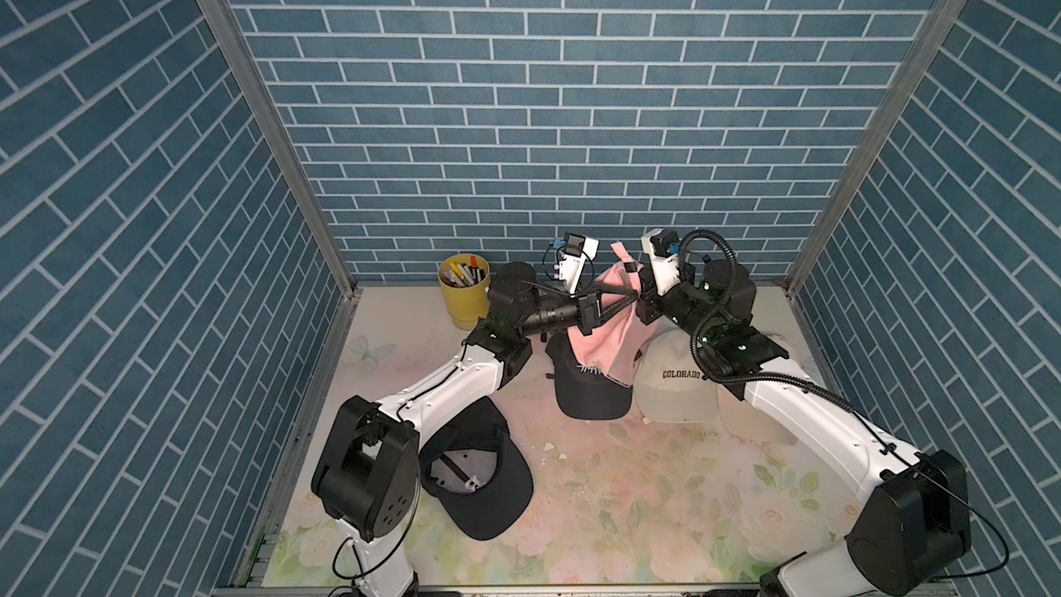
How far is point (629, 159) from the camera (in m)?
0.996
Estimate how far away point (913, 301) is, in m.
0.863
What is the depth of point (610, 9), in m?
0.786
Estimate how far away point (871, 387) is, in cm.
98.1
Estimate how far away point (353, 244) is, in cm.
117.4
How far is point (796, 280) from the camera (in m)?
1.243
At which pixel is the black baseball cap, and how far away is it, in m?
(472, 461), 0.916 m
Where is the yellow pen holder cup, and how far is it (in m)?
(463, 292), 1.048 m
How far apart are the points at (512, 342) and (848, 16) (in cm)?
79.4
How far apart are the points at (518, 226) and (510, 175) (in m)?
0.143
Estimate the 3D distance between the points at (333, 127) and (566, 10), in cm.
50.6
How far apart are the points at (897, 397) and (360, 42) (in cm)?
119.2
